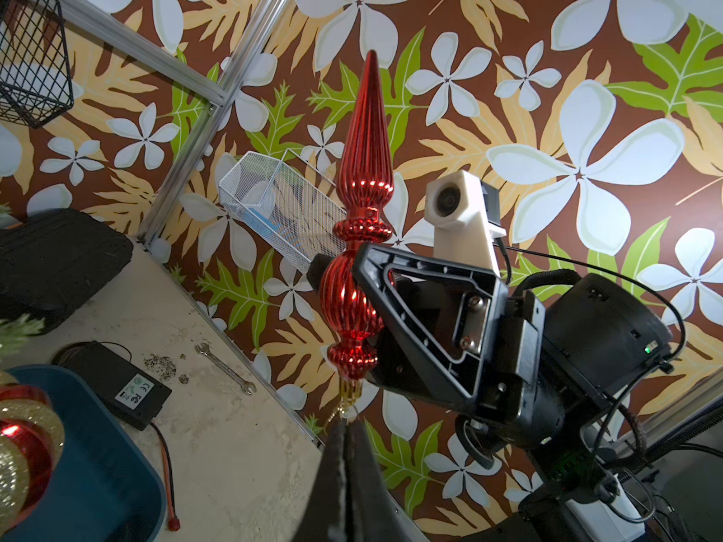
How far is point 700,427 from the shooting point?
0.486 m

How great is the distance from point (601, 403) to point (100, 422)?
51.0cm

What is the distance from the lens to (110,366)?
441mm

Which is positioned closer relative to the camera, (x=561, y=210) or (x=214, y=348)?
(x=561, y=210)

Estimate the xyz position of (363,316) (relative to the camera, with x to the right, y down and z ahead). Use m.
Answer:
(0.000, 0.020, 0.140)

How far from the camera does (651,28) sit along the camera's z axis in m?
0.481

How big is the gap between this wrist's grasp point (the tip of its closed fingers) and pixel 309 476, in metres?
0.596

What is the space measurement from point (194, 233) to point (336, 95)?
470 millimetres

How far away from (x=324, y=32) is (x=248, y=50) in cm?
16.9

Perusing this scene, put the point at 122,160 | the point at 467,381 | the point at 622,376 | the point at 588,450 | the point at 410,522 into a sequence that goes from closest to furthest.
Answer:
the point at 467,381, the point at 622,376, the point at 588,450, the point at 122,160, the point at 410,522

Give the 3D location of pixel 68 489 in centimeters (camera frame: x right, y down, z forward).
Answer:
(-34.3, 23.9, 33.7)

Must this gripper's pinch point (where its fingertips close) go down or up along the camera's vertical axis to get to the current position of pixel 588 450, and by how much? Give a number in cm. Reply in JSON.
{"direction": "down", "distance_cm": 6.6}

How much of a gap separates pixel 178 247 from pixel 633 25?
98.9cm

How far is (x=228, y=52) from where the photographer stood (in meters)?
0.622

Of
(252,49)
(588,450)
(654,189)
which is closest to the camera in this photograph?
(588,450)

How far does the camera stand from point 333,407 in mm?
708

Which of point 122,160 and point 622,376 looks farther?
point 122,160

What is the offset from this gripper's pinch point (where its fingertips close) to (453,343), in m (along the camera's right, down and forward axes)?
(0.048, -0.017, 0.053)

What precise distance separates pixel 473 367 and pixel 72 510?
18.65 inches

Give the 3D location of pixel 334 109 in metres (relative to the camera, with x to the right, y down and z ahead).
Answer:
(-0.057, -0.314, 0.622)

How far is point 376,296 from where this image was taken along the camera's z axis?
13.3cm

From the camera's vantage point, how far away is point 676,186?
0.497m

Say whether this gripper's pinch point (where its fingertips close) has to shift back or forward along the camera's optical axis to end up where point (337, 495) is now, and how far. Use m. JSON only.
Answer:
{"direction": "back", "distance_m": 0.030}

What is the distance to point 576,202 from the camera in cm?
53.3

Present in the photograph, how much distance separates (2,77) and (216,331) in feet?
1.665

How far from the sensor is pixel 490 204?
21.4 centimetres
